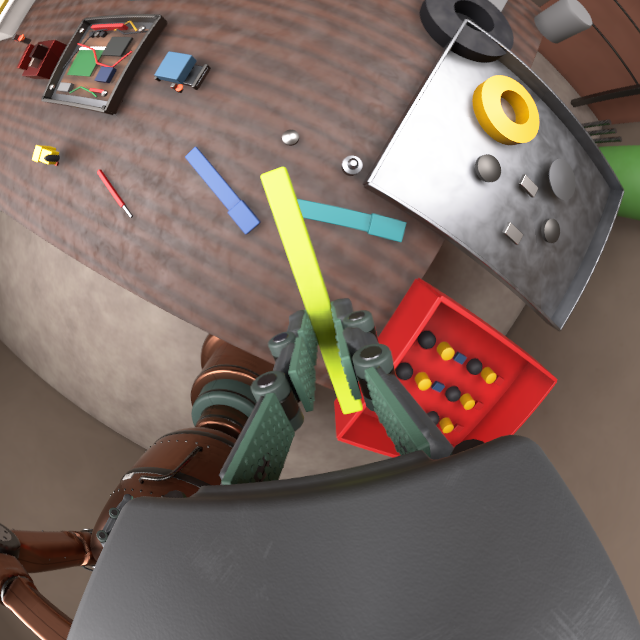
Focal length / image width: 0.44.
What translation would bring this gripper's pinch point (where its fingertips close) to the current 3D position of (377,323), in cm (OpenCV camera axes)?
(12.3, -0.1, 44.0)

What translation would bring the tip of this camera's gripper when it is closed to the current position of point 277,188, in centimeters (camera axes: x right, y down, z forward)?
(-2.7, -8.4, -2.1)

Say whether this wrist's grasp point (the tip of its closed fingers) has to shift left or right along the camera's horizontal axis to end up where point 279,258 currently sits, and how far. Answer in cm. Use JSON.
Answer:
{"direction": "left", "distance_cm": 8.5}

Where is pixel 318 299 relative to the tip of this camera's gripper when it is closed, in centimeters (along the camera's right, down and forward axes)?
(-0.4, -2.1, 0.5)

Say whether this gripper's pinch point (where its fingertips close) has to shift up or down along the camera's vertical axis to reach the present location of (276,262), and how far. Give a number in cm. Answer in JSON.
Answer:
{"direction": "up", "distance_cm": 12.5}

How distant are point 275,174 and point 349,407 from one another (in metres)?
0.169

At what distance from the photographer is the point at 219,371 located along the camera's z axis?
98.1cm

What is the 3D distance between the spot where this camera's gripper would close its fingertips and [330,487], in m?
0.127

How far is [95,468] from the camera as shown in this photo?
1416mm

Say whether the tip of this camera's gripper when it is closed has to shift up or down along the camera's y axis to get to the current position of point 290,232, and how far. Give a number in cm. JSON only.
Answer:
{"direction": "up", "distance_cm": 6.0}

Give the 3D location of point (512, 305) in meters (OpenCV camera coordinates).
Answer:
(1.116, -0.084, 1.370)

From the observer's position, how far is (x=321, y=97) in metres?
0.430

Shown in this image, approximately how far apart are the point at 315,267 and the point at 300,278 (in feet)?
0.037

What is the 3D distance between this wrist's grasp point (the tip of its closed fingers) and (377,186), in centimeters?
38.0

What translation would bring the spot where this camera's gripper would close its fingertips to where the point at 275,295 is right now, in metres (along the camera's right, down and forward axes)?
(-0.096, -0.060, 0.416)

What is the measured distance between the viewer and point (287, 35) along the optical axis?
36.7cm

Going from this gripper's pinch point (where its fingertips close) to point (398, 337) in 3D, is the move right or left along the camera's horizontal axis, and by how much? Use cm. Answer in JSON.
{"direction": "right", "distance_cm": 14.8}

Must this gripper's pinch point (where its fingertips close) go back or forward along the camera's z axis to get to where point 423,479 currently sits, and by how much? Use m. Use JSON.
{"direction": "back", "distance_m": 0.132}

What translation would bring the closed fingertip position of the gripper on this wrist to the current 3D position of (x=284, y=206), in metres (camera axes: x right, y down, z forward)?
(-0.023, -0.074, -0.017)
